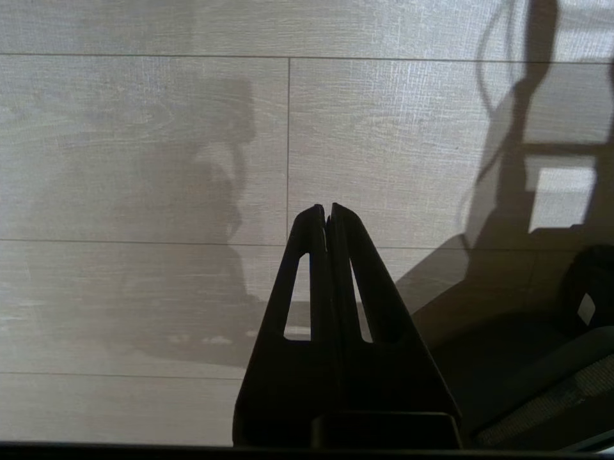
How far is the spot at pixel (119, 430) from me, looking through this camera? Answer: Roughly 23.0 inches.
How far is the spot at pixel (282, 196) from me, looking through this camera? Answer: Roughly 17.5 inches.
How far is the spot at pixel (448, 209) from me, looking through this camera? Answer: Roughly 17.9 inches.
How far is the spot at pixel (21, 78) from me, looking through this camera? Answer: Roughly 15.6 inches.
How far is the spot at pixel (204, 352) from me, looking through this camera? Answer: Roughly 20.8 inches.
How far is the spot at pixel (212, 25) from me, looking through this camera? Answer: Roughly 14.9 inches.
